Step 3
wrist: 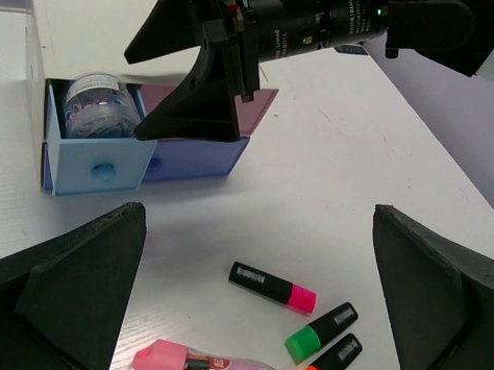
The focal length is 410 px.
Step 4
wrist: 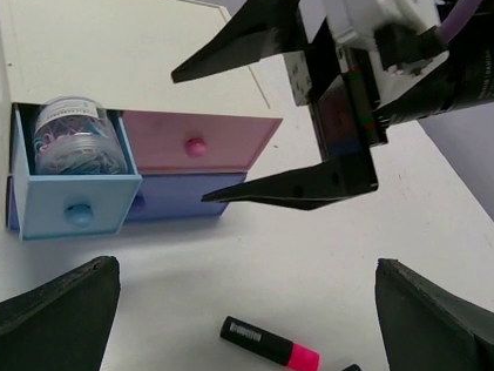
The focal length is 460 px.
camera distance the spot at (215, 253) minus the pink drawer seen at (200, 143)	4 in.
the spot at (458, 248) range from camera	28 in.
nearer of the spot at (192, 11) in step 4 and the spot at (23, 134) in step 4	The spot at (23, 134) in step 4.
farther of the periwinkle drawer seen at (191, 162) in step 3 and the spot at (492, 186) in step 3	The spot at (492, 186) in step 3.
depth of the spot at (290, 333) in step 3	18 in.
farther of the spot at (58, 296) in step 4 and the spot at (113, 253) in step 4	The spot at (113, 253) in step 4.
